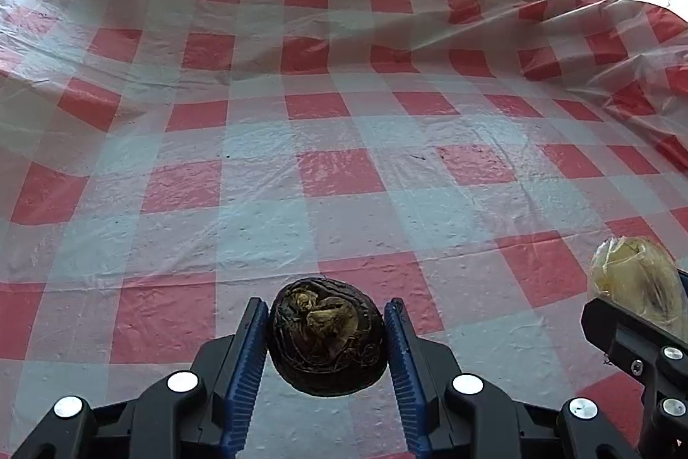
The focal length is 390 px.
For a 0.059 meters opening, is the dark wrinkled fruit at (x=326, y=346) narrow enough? Yes
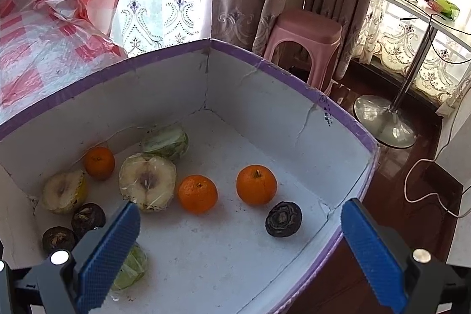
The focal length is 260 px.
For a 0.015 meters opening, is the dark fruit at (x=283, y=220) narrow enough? No
